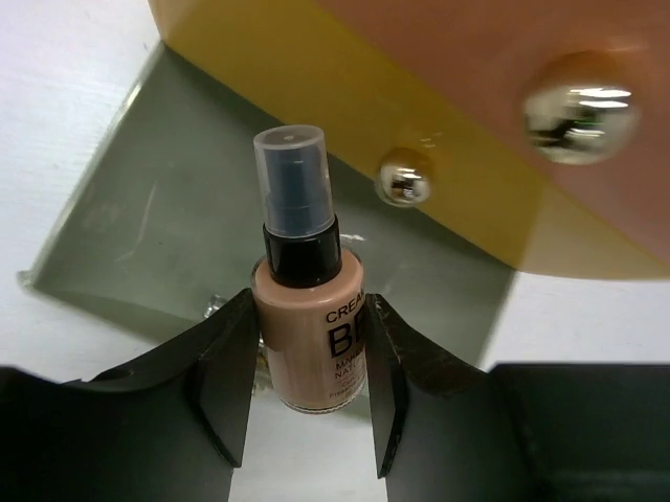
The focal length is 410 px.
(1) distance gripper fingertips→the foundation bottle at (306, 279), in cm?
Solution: 2.9 centimetres
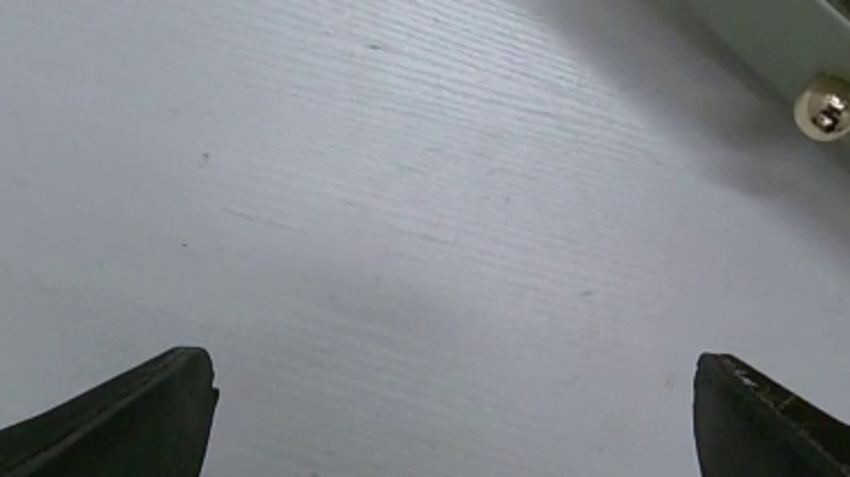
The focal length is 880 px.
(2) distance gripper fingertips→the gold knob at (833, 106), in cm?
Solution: 20.5 centimetres
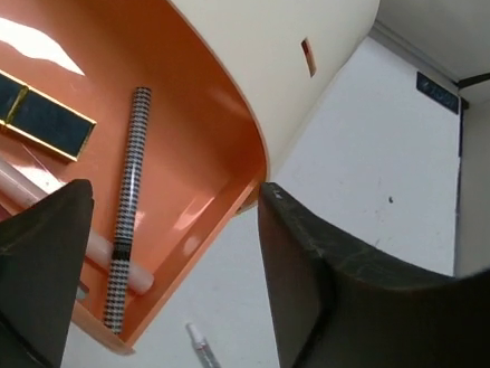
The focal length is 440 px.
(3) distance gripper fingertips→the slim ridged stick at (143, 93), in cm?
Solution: 11.2 centimetres
